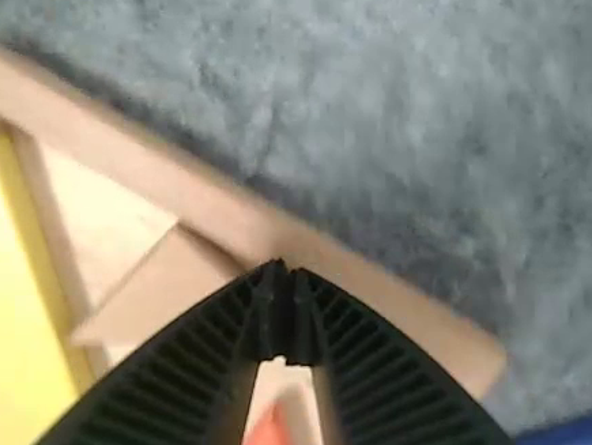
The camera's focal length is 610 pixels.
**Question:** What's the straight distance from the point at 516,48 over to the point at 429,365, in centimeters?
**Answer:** About 6.2 cm

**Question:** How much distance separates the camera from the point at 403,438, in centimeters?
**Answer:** About 8.5 cm

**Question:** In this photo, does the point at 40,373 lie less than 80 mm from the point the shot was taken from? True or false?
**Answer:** False

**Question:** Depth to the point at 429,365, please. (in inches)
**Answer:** About 3.8 in

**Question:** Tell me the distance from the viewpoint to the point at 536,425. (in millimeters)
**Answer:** About 139 mm

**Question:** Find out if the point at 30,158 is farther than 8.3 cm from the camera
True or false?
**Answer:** True

